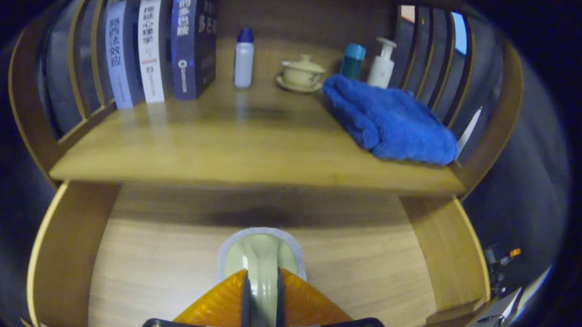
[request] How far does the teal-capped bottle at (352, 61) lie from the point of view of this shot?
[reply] About 0.356 m
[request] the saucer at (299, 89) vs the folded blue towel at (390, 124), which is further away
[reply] The saucer
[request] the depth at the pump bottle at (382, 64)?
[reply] About 0.362 m
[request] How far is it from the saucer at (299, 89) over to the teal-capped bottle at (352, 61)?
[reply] About 0.131 m
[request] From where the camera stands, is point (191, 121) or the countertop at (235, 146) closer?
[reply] The countertop at (235, 146)
